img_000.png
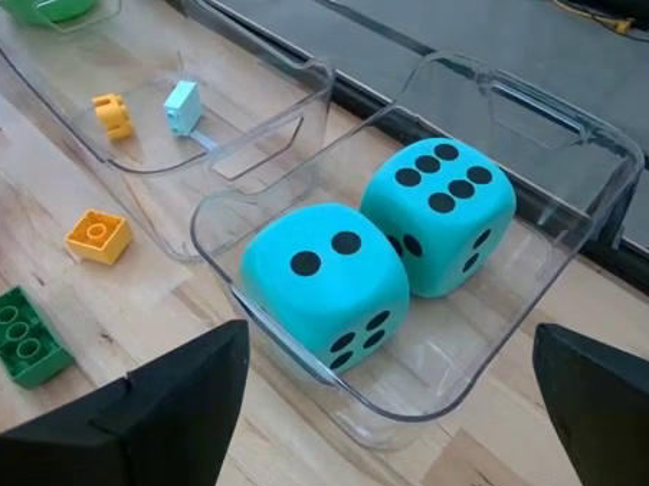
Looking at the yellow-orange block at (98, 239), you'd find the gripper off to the right in this shot.
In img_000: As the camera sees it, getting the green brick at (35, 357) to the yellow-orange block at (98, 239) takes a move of 1.2cm to the right, 7.6cm up and 5.3cm forward.
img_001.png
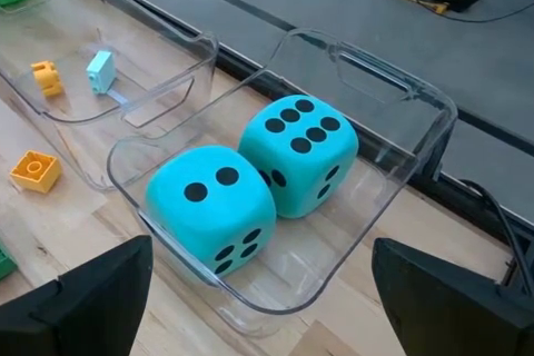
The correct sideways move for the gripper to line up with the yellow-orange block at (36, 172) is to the left.
